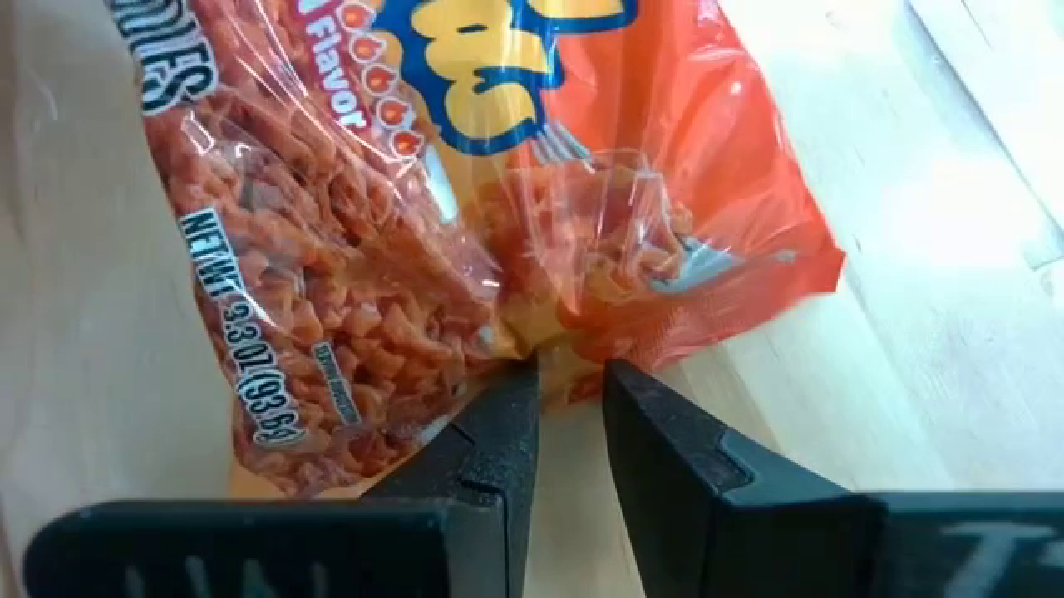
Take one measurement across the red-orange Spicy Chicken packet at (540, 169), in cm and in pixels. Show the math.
Physical size ≈ 11.7 cm
Opposite edges: (189, 258), (773, 111)
Size in the image = √((773 - 189)² + (258 - 111)²) = 602 px
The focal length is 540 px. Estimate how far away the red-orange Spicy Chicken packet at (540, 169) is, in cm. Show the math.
Distance = focal length × physical size / size in the image = 540 × 11.7 / 602 = 10.5 cm
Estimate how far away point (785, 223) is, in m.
0.11
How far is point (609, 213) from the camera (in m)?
0.11
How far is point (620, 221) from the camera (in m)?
0.11
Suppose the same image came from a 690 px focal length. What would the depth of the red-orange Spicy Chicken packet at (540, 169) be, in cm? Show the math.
Distance = focal length × physical size / size in the image = 690 × 11.7 / 602 = 13.4 cm
